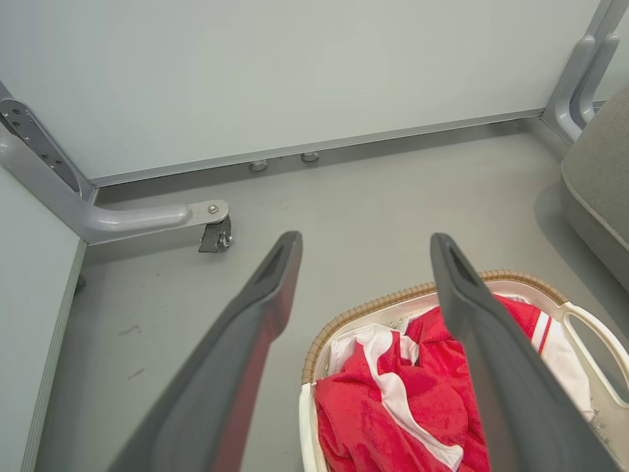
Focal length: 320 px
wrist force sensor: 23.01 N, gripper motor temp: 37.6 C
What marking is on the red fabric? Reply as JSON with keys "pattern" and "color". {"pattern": "stripe", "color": "white"}
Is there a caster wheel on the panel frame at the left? Yes, there is.
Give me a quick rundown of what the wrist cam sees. The gripper's two dark fingers point out over a grey floor, with an open basket of red and white fabric at the lower right. Pale panels on grey metal frames stand along the back and left, and a caster wheel shows at the left. Part of a grey upholstered-looking object is at the right edge.
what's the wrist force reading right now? 23.01 N
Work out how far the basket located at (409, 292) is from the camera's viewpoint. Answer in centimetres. 33.6 centimeters.
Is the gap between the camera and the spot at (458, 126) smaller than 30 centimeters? Nope.
